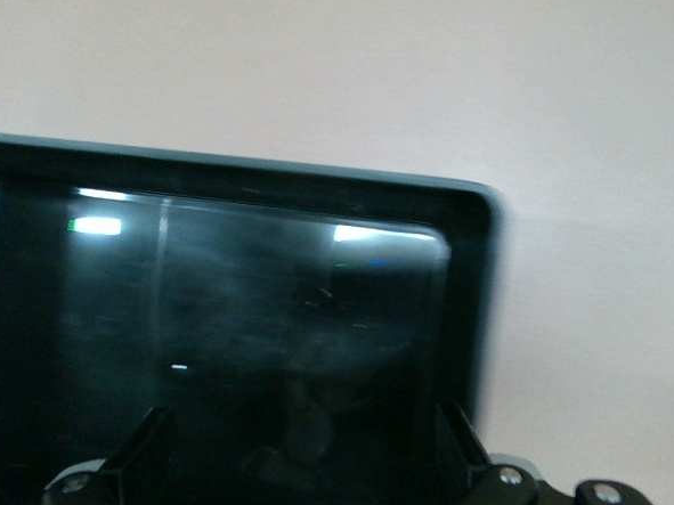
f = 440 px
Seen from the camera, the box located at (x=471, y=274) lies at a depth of 0.26 m.
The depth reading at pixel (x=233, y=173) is 0.23 m.
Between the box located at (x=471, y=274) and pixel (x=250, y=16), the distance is 0.21 m.
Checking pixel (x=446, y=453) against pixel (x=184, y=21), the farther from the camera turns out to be pixel (x=184, y=21).
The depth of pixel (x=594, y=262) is 0.25 m.
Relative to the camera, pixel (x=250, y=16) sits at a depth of 0.27 m.
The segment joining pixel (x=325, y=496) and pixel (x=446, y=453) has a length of 0.16 m.
